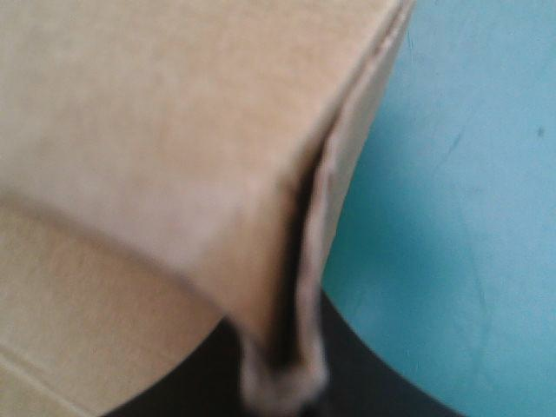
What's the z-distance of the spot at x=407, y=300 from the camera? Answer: 225 millimeters.
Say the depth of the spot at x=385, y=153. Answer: 228 millimeters.
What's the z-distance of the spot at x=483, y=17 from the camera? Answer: 214 millimeters.
